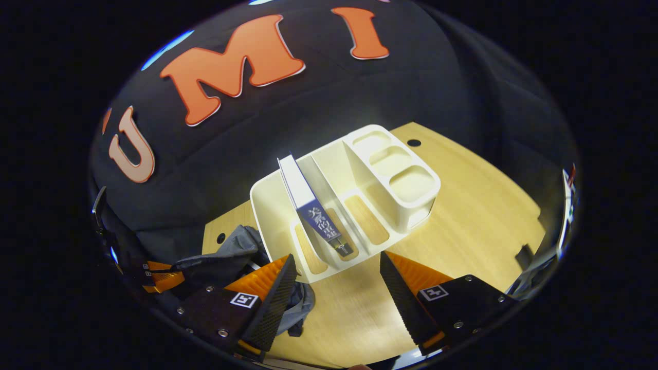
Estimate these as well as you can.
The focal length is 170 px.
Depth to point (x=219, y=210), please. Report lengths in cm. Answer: 58.2 cm
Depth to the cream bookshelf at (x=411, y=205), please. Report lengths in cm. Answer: 25.0 cm
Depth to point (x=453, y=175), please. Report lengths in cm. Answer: 39.3 cm
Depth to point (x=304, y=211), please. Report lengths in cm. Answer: 19.2 cm
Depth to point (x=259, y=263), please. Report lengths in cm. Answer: 37.3 cm
